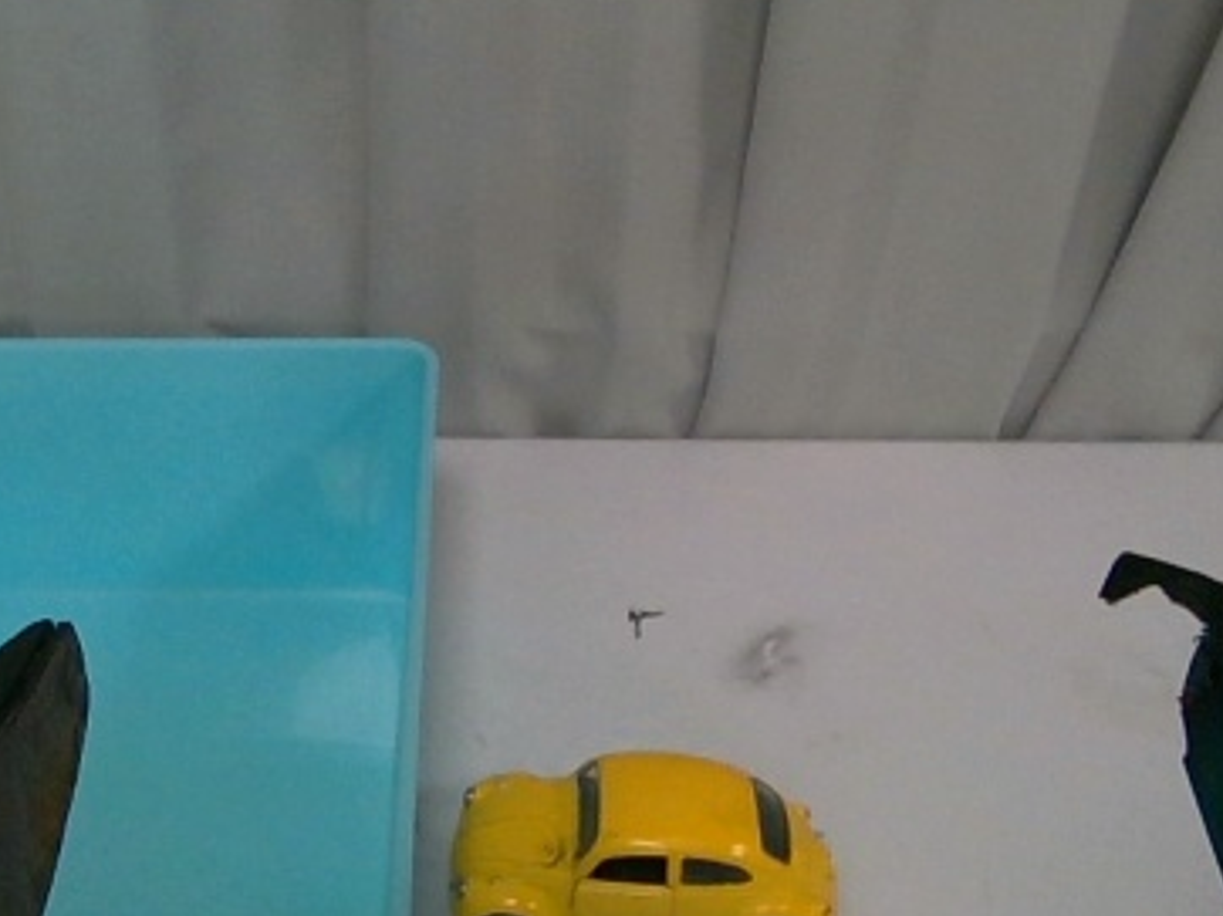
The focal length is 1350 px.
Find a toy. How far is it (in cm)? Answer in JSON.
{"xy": [657, 850], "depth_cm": 35.1}
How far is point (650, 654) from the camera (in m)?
0.470
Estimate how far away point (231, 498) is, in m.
0.466
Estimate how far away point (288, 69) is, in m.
0.468
